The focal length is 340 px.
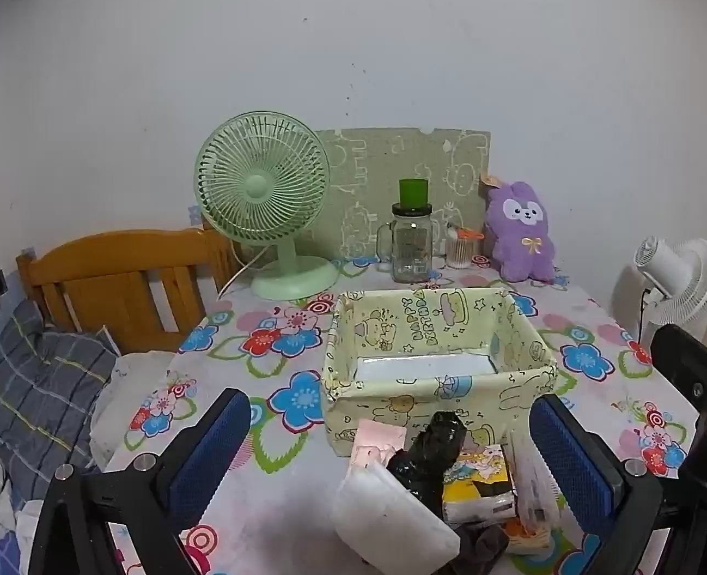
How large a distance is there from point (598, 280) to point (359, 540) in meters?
0.907

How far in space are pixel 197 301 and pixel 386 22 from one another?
78.3 cm

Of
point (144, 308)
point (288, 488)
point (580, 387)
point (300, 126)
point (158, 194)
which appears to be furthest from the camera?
point (144, 308)

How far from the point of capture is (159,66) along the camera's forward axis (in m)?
0.566

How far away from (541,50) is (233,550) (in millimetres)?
958

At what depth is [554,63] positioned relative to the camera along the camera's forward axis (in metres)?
0.529

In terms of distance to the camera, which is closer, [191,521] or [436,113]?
[191,521]

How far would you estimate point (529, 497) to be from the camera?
18.9 cm

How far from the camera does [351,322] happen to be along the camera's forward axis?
0.383 meters

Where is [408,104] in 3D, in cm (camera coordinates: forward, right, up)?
(61.3, 10.5, 37.9)

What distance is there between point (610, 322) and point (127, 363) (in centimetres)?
94.9

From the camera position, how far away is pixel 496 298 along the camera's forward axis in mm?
371

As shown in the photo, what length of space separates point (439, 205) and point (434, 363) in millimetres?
424

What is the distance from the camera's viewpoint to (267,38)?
1.810 ft

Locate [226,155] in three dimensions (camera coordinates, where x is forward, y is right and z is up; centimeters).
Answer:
(45.5, -19.5, 19.9)

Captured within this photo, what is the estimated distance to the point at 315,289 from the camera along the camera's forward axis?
61.5 cm

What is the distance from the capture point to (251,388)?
0.390 m

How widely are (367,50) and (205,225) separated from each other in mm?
516

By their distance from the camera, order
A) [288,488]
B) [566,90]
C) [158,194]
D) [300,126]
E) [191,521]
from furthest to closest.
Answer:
[158,194] > [566,90] > [300,126] > [288,488] > [191,521]

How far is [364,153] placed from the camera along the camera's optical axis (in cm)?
66.5

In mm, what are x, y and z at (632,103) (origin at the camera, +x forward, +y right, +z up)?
(531, 689, 484)

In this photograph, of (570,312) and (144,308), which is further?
(144,308)

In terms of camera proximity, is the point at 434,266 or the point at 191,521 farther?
the point at 434,266
